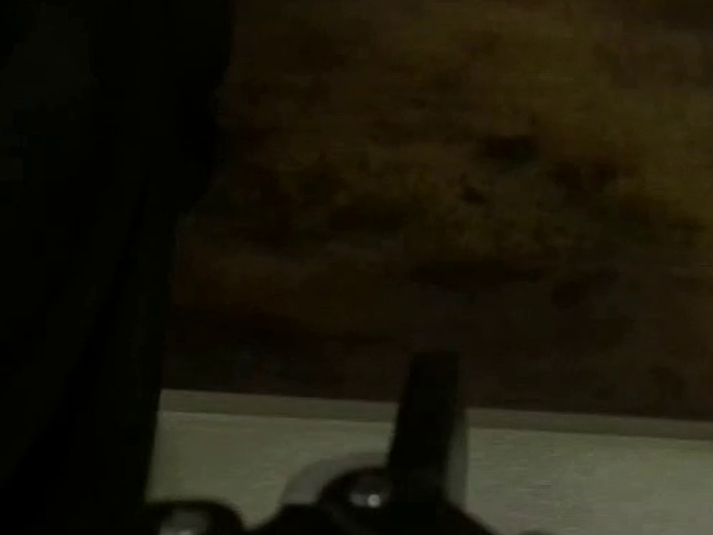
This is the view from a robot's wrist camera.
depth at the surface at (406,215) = 16.9 in
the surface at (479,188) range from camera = 16.5 in
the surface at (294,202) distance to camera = 17.1 in
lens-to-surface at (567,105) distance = 15.8 in
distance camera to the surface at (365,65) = 16.1 in
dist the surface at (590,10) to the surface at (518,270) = 4.2 in
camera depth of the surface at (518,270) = 16.8 in
